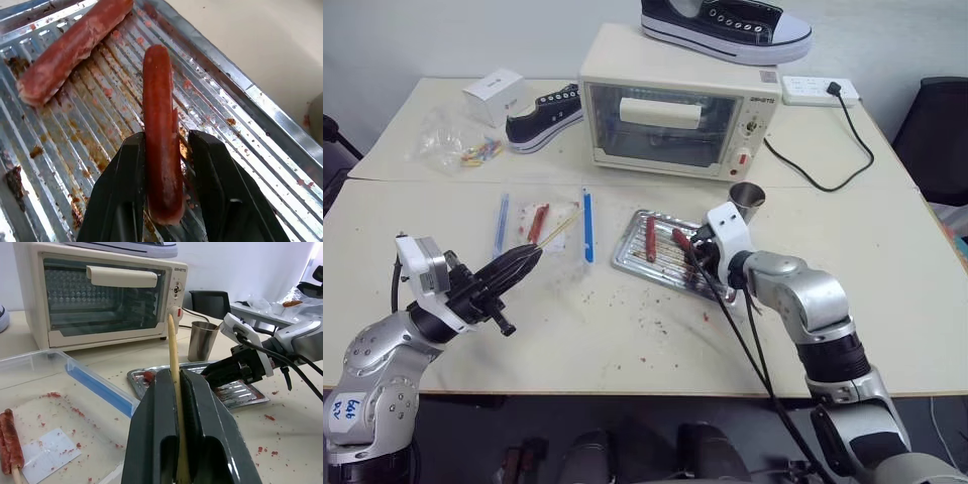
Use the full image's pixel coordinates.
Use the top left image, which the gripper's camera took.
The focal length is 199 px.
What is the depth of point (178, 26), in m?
0.130
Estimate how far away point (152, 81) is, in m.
0.095
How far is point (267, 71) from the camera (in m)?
0.126
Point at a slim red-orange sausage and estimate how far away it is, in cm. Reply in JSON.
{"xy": [160, 136], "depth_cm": 8.7}
